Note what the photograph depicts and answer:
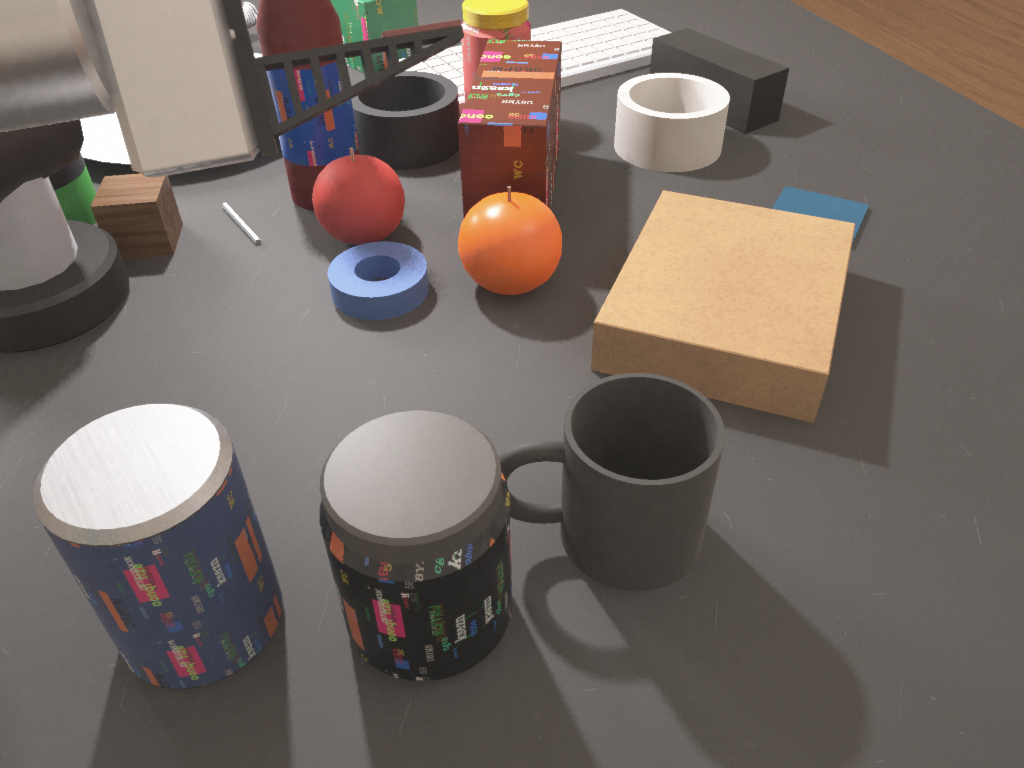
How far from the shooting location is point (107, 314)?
57.5 centimetres

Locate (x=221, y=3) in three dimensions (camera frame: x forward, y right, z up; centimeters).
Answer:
(30.6, -10.5, 13.8)

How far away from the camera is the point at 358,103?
2.373ft

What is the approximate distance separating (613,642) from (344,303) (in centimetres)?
29.9

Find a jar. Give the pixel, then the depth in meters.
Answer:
(419, 543), 0.312 meters

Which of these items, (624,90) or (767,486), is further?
(624,90)

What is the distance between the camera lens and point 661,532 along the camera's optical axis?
1.249ft

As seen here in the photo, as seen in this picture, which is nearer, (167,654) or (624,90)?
(167,654)

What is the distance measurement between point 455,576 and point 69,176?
1.639 ft

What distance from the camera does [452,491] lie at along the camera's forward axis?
0.328 m

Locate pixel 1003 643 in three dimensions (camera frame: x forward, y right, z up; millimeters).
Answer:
(386, 224, -118)

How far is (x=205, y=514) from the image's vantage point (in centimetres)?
31.9

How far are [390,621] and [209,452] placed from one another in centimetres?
9.8

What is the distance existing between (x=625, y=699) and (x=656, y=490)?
0.306ft

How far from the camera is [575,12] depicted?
1.028 meters

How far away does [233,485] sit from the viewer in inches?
13.16

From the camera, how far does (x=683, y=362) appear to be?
1.642 ft

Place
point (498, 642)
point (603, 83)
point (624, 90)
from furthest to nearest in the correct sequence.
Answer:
point (603, 83) → point (624, 90) → point (498, 642)
